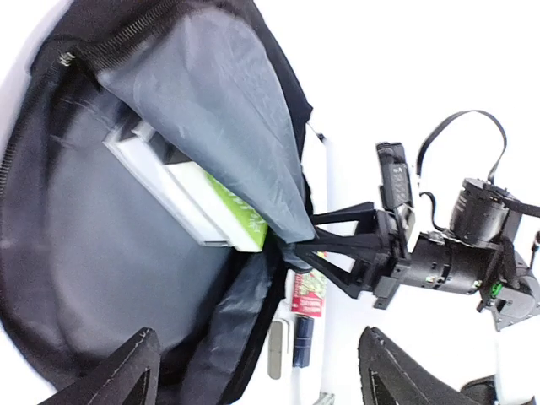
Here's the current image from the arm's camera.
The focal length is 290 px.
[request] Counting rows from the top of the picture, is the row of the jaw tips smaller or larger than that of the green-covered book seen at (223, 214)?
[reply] larger
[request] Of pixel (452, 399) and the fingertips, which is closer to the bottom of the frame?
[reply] pixel (452, 399)
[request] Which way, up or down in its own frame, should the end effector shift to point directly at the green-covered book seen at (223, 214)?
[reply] down
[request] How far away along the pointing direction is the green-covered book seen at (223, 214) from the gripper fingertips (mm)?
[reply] approximately 152 millimeters
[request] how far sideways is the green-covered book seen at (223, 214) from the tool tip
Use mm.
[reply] left 35 millimeters
